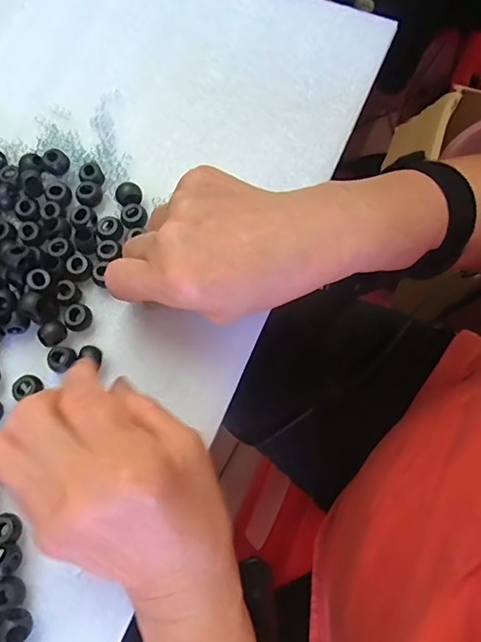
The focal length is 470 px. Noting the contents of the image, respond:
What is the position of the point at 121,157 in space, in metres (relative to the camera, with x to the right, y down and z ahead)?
(-0.085, -0.117, 0.341)

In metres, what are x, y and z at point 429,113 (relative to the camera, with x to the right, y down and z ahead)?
(0.234, -0.258, 0.590)

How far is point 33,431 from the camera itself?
8.56 inches

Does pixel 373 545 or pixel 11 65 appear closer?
pixel 373 545

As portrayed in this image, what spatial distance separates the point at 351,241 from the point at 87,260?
0.17 m

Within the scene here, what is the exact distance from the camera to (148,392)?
300mm

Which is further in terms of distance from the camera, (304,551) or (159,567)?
(304,551)

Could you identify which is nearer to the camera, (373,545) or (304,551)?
(373,545)

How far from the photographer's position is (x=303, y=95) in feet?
1.15

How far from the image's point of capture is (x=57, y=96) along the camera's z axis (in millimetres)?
361

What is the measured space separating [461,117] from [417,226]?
396 millimetres

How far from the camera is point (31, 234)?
1.045 ft

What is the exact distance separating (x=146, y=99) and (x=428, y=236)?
0.23 meters

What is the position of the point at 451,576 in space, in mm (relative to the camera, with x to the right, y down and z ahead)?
(109, 132, 244)

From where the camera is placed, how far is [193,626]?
0.22 m

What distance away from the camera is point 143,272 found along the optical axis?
0.25m

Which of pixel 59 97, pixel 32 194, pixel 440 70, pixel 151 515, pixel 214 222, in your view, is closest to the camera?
pixel 151 515

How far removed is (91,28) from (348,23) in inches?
7.71

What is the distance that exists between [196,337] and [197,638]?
0.16 meters

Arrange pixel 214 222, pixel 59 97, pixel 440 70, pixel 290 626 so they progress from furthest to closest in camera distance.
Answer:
1. pixel 440 70
2. pixel 290 626
3. pixel 59 97
4. pixel 214 222

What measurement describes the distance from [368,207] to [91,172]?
19.3 cm

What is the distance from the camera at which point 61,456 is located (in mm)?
209

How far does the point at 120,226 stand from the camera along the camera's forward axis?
32.2cm
